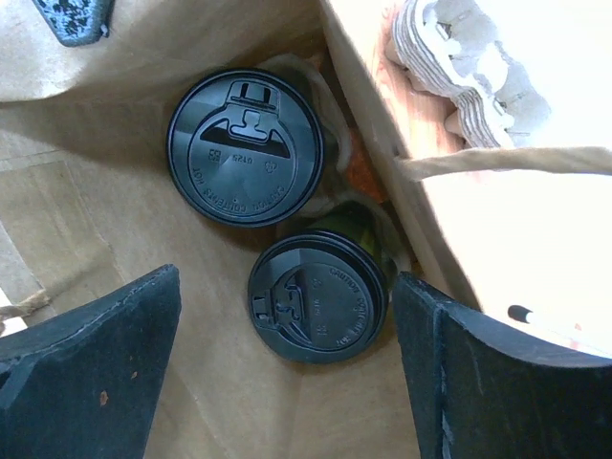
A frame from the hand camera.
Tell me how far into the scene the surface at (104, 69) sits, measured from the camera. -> Close to 5.2 inches.
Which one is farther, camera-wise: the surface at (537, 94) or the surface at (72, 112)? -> The surface at (537, 94), it's more distant.
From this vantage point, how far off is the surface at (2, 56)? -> The depth is 4.4 inches.
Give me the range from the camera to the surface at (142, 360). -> Estimated at 4.5 inches.
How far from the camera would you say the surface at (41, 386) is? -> I'd estimate 2.8 inches.
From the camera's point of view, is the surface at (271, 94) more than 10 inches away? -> no
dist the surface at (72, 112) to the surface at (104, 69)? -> The distance is about 1.5 inches.
